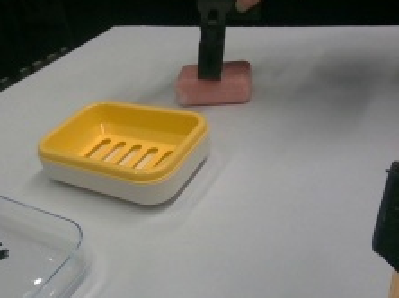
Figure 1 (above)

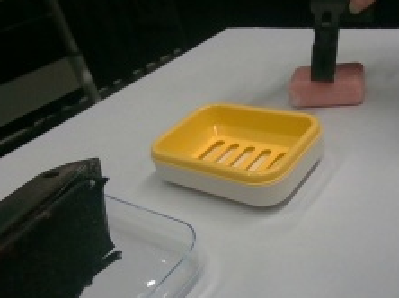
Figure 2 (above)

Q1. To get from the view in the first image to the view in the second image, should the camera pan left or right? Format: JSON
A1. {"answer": "left"}

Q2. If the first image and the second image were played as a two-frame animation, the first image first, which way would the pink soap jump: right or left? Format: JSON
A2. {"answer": "right"}

